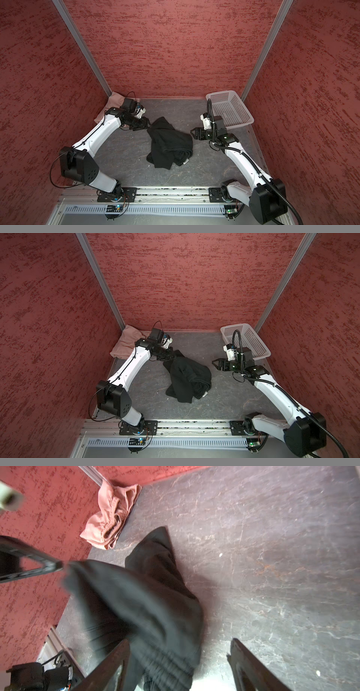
How far does the camera sit from the gathered waistband near (169, 662)?
Around 9 in.

Align with the gathered waistband near (169, 662): left or right?
Left.

